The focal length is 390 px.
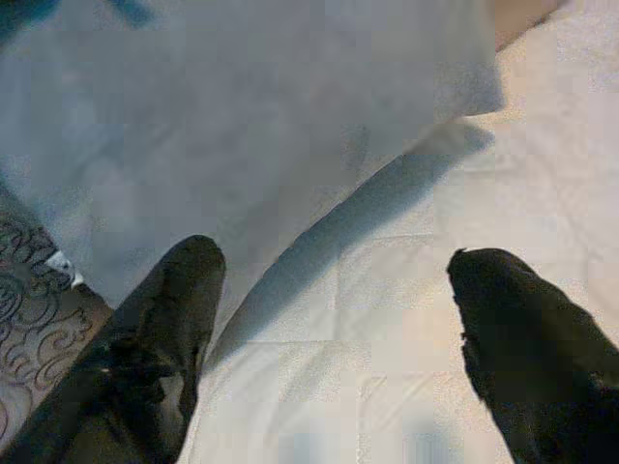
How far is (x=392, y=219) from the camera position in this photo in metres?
0.349

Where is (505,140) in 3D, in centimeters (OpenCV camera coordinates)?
(20.8, -9.3, 41.1)

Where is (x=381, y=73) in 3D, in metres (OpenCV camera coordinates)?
(0.050, -0.105, 0.266)

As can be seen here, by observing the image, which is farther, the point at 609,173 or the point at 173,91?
the point at 609,173

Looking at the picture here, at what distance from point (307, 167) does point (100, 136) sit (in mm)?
118

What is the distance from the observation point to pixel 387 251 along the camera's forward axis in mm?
323

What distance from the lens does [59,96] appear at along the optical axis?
196 mm

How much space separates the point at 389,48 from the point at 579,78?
14.29 inches

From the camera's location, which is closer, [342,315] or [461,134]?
[342,315]

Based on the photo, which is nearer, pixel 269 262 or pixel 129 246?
pixel 129 246

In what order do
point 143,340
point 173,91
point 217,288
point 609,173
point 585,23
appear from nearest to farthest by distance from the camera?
point 143,340, point 217,288, point 173,91, point 609,173, point 585,23

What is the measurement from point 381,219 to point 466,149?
0.447ft

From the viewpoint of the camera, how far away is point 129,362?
0.060 meters

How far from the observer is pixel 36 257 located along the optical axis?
0.281m

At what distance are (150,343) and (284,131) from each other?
0.624ft

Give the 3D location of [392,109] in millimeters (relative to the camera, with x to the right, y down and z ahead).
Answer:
(61, -86, 281)

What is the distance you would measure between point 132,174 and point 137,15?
78mm

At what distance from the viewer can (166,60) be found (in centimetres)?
20.2

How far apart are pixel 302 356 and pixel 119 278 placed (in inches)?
4.98

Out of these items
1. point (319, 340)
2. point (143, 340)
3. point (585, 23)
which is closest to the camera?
point (143, 340)

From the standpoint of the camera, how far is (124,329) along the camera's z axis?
64 mm

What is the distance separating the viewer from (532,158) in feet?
1.264

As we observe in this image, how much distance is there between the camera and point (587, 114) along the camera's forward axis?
42.5 centimetres
